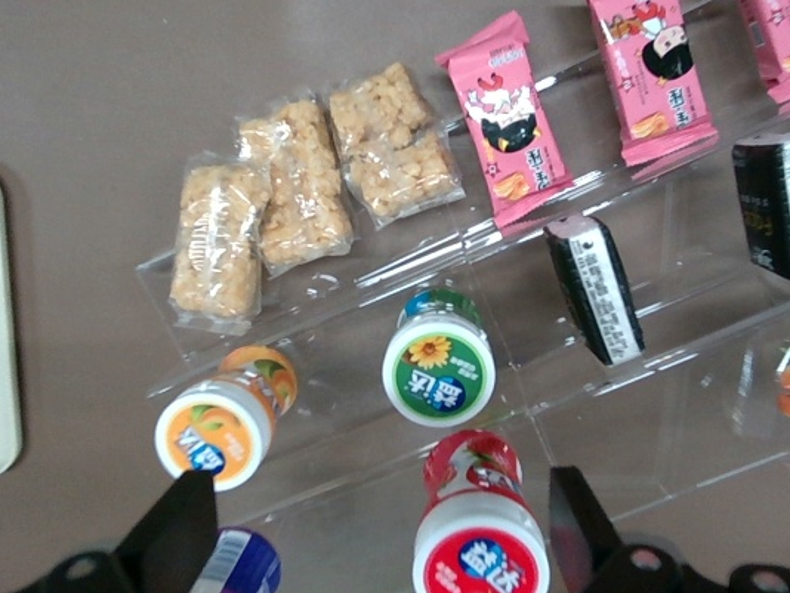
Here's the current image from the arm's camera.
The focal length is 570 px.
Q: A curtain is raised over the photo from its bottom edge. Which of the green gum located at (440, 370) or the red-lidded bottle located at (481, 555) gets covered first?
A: the red-lidded bottle
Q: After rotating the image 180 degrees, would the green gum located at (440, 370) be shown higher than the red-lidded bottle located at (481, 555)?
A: no
